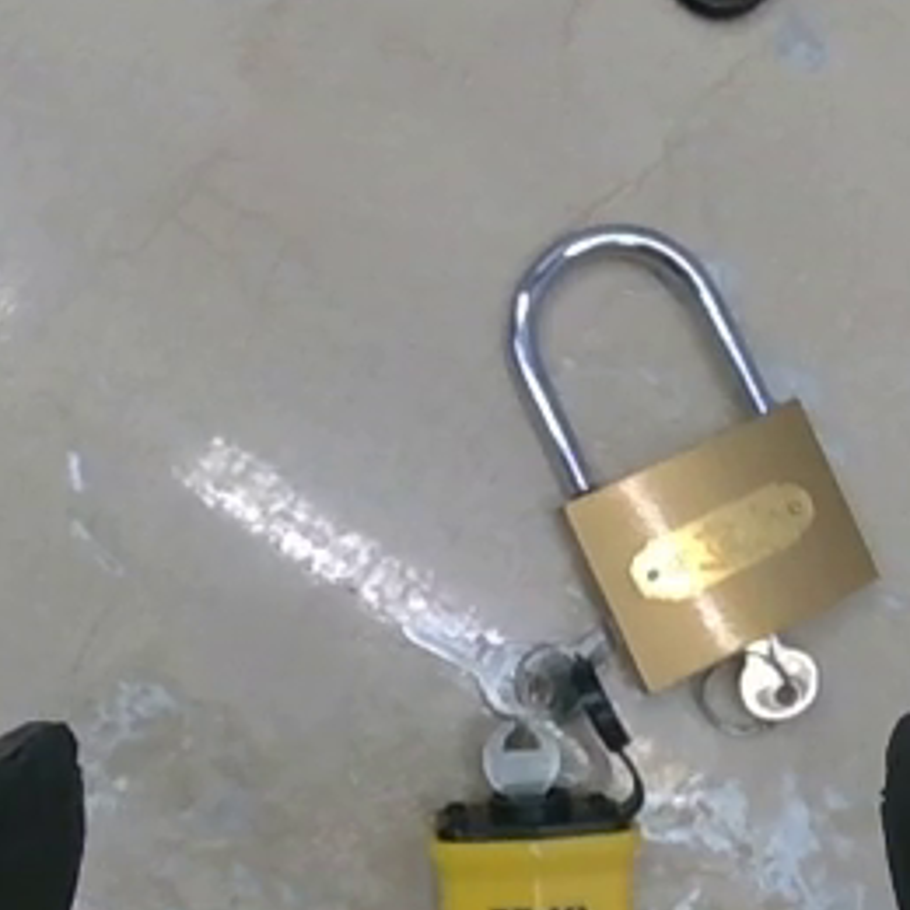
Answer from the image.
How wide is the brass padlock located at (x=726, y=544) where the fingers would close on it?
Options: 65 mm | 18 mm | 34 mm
65 mm
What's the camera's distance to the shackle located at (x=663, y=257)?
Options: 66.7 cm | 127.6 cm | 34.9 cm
34.9 cm
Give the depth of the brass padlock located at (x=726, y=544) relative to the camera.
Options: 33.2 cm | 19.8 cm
33.2 cm
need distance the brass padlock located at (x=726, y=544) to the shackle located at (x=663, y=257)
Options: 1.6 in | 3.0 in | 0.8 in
3.0 in
